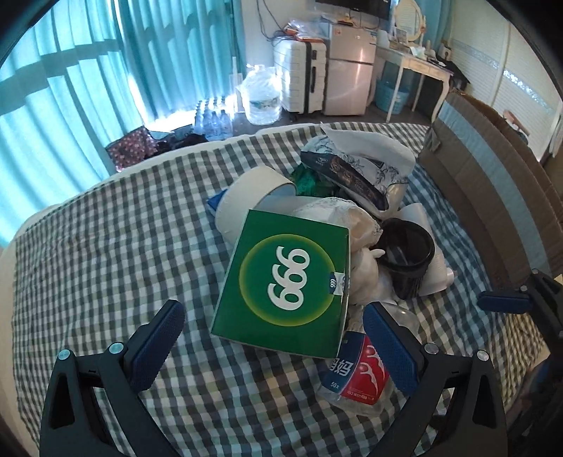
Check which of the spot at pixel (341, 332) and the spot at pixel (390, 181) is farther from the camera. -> the spot at pixel (390, 181)
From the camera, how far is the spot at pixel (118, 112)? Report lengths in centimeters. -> roughly 101.7 cm
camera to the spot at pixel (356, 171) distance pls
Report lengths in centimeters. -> roughly 20.2 cm
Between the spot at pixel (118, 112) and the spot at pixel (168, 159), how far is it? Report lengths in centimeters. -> roughly 143.2 cm
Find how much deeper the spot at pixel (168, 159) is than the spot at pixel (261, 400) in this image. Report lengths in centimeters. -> roughly 12.4 cm
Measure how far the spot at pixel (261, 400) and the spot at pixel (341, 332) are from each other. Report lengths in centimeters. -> roughly 9.5 cm
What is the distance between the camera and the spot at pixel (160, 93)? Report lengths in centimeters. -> roughly 132.5 cm
